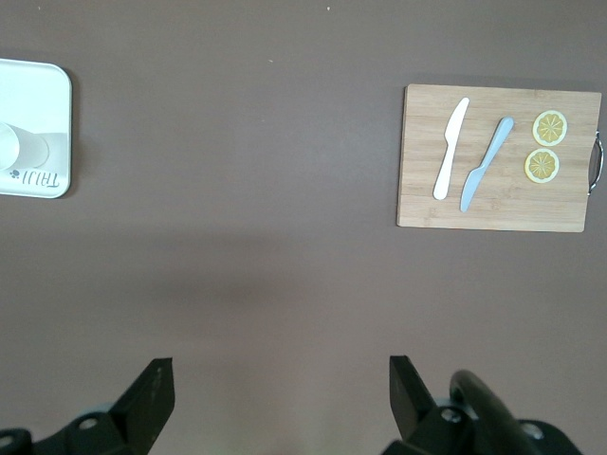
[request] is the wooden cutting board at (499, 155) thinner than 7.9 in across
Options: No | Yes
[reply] No
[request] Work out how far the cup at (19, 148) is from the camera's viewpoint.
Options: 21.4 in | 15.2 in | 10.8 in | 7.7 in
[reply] 21.4 in
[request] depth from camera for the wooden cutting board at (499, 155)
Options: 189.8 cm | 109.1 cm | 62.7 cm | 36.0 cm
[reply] 62.7 cm
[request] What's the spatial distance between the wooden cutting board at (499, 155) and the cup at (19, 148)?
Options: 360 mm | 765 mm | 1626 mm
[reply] 765 mm
